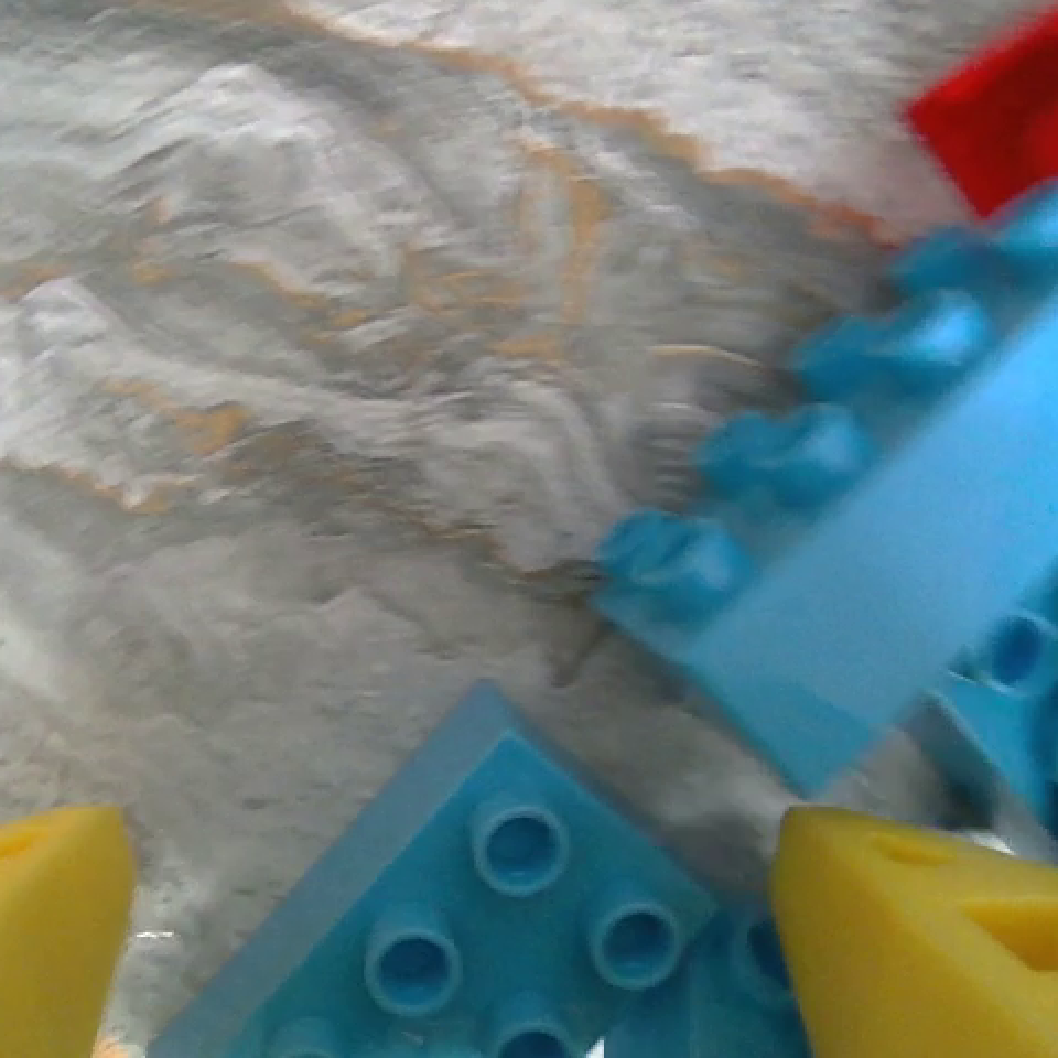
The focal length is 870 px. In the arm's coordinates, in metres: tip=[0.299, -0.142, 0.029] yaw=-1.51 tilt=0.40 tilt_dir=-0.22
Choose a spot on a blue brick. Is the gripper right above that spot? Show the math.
Blue brick: pixel (488, 915)
Spot straight below the gripper: (450, 855)
Offset right in the image ≈ 0.004 m
Offset up in the image ≈ -0.006 m
Image right, in the arm's axes = (cos(yaw), sin(yaw)) = (cos(-1.51), sin(-1.51)) = (0.061, -0.998)
Image up, in the arm's axes = (-sin(yaw), cos(yaw)) = (0.998, 0.061)
Move = offset right × image right + offset up × image up = 0.004 × (0.061, -0.998) + (-0.006) × (0.998, 0.061) = (-0.006, -0.004) m
New position = tip + move = (0.299, -0.142) + (-0.006, -0.004) = (0.293, -0.146) m
Length of the move = √((-0.006)² + (-0.004)²) = 0.007 m
Lined up (within 0.02 m)? 0.007 < 0.02, so yes
